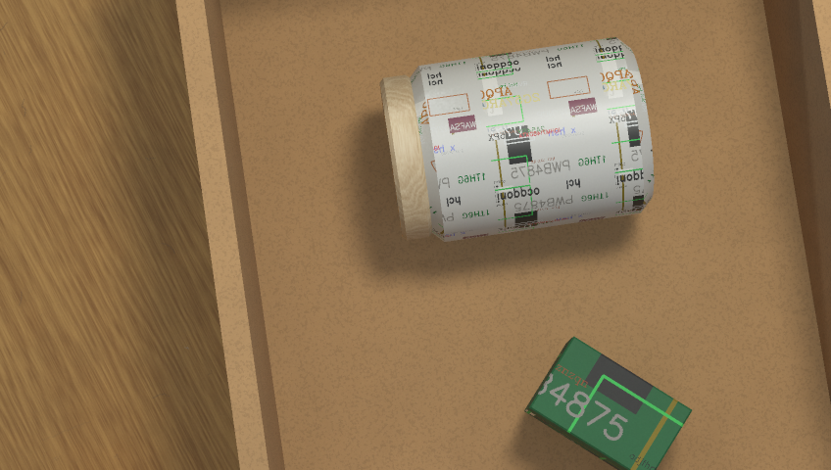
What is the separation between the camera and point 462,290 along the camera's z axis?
3.600ft

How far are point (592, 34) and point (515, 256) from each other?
120mm

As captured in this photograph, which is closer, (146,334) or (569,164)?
(569,164)

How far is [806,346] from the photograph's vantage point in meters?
1.09

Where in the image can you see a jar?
(518, 140)

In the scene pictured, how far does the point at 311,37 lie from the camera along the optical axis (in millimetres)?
1112

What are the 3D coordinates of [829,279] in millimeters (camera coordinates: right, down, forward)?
(199, 21, 1048)

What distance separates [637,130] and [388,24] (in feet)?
0.53

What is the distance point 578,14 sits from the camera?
3.651 feet

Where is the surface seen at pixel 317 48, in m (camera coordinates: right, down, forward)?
(-0.050, -0.095, 1.111)

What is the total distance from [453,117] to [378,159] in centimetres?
9.3

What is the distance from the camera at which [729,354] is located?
109.3 cm

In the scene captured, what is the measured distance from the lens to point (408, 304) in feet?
3.60

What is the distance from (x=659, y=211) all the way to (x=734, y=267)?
4.7cm

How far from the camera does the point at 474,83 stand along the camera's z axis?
1029 millimetres

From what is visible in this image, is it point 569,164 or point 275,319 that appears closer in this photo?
point 569,164

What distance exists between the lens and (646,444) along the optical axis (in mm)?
1034
